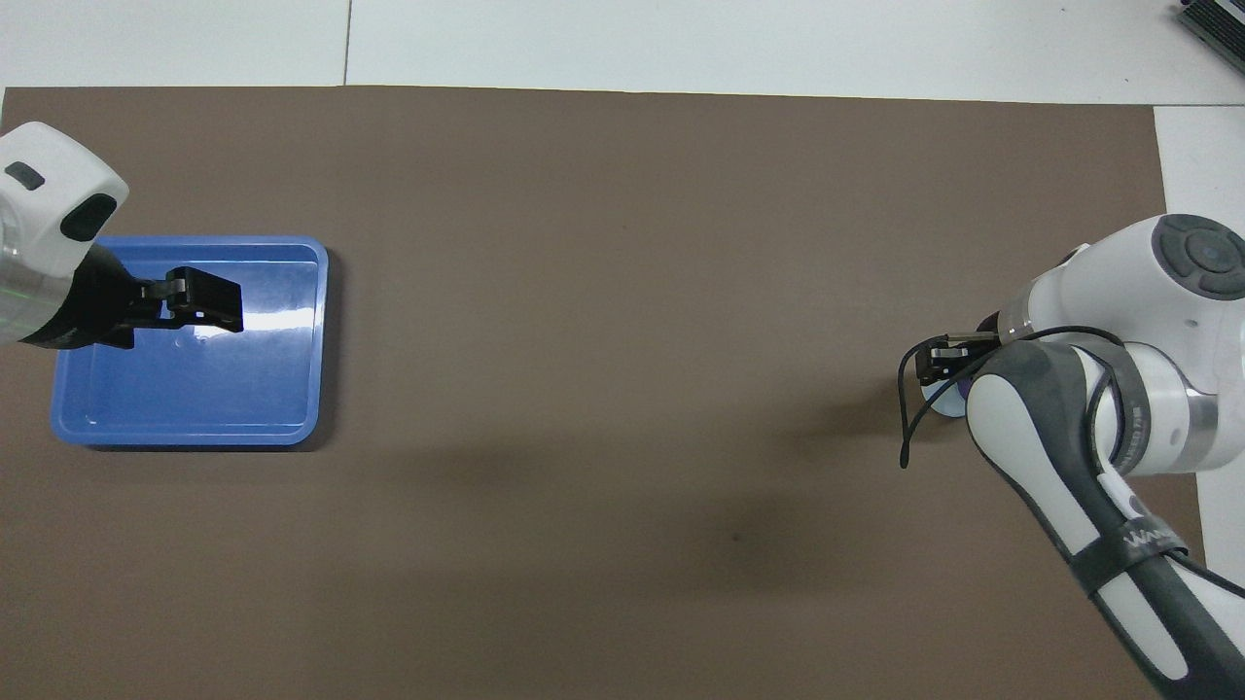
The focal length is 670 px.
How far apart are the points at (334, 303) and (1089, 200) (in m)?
1.04
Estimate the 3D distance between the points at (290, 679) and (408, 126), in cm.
72.8
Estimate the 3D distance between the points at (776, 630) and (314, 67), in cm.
97.9
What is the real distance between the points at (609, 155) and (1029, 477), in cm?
66.2
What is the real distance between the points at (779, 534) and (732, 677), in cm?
18.3
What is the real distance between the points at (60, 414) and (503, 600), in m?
0.61
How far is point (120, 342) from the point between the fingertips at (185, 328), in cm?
4.7
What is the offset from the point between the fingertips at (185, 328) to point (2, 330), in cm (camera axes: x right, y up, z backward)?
2.2, -0.7, 19.0
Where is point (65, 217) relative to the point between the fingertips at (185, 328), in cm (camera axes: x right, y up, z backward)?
5.8, 5.6, 19.1
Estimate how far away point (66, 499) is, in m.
0.85
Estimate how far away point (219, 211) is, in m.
0.90
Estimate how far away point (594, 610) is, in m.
0.83
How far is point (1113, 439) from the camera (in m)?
0.44
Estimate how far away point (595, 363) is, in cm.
88.1
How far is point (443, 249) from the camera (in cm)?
89.8
